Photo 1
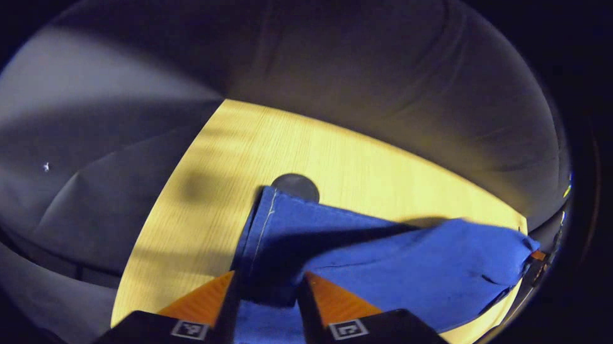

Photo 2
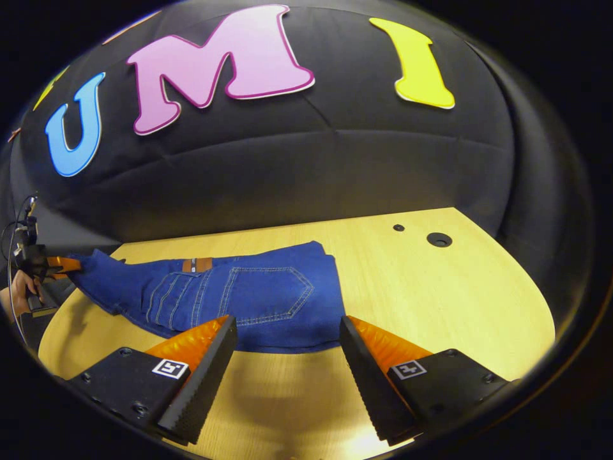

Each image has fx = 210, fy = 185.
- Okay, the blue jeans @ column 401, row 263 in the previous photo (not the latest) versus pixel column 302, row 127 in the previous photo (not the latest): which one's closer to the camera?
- The blue jeans @ column 401, row 263 in the previous photo (not the latest)
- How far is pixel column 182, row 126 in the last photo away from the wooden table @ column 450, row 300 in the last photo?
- 564 mm
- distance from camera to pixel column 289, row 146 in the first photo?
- 351 mm
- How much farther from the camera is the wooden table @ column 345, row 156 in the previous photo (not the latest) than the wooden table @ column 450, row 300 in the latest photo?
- 150 mm
